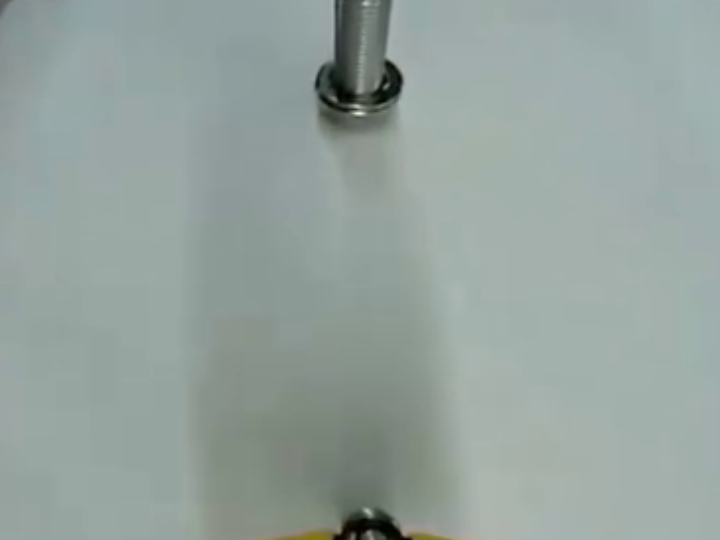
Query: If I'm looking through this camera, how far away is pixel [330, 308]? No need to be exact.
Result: Pixel [330, 308] lies at roughly 146 millimetres from the camera.
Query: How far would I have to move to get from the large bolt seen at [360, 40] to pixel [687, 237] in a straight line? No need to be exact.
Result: The actual distance between the large bolt seen at [360, 40] and pixel [687, 237] is close to 181 millimetres.
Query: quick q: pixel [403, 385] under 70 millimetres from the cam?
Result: nope
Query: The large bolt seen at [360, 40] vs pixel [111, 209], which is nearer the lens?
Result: Depth-wise, of the large bolt seen at [360, 40] and pixel [111, 209], the nearer is the large bolt seen at [360, 40].
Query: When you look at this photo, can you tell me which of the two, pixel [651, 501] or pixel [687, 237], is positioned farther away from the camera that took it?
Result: Comparing how far pixel [651, 501] and pixel [687, 237] are from the camera, the farther is pixel [687, 237].
